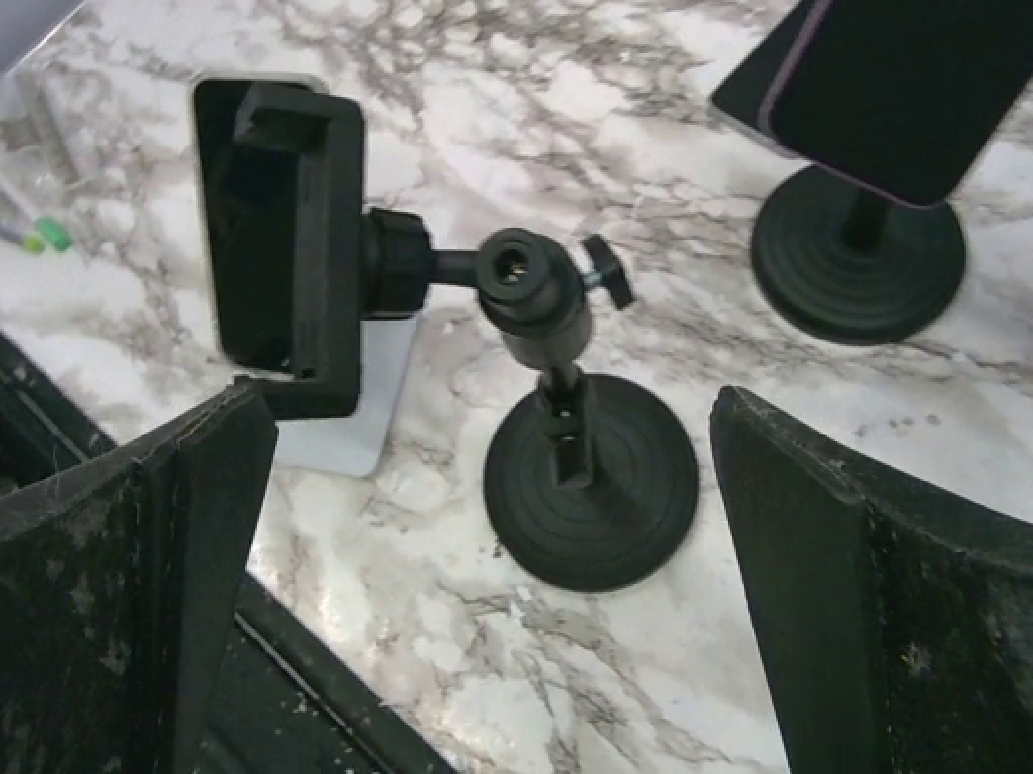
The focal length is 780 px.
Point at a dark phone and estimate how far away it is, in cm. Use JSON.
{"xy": [280, 141], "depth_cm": 17.9}
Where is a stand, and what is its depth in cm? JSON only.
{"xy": [855, 268], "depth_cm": 41.3}
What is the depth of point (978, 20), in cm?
23.6
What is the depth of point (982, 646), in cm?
6.1
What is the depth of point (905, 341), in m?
0.407
